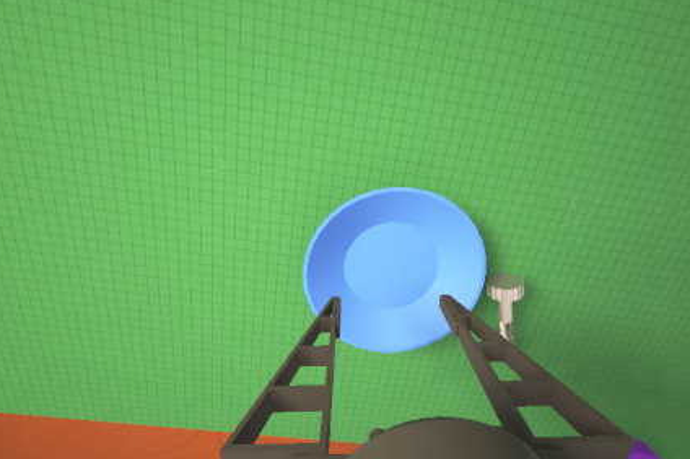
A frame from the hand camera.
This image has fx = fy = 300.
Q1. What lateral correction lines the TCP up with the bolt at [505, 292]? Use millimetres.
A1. From here, 100 millimetres right.

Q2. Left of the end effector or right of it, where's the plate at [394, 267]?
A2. Confirmed: right.

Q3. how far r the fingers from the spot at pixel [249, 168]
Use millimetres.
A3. About 144 millimetres from the spot at pixel [249, 168].

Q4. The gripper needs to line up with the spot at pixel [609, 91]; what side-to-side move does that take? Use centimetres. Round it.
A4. For the spot at pixel [609, 91]: 16 centimetres right.

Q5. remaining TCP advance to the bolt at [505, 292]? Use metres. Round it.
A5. 0.05 metres ahead.

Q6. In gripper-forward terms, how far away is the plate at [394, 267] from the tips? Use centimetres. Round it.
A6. 7 centimetres from the fingertips.

